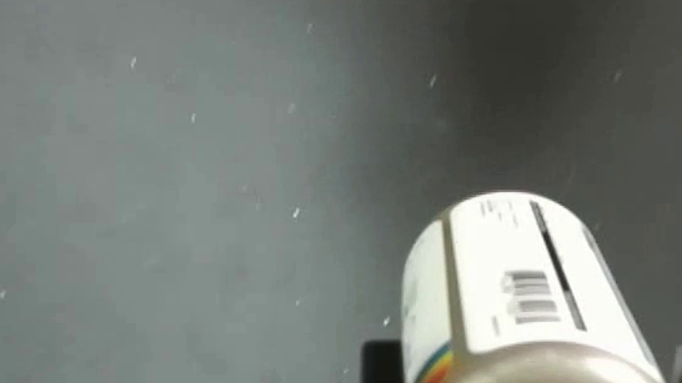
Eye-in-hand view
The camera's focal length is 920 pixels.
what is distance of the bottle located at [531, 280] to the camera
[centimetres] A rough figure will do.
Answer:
~17 cm
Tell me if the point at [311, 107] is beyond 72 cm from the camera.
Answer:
no
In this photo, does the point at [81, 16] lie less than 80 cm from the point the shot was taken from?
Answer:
yes
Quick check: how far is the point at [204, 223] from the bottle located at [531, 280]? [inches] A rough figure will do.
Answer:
~8 in
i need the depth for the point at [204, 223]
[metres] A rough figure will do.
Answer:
~0.36 m
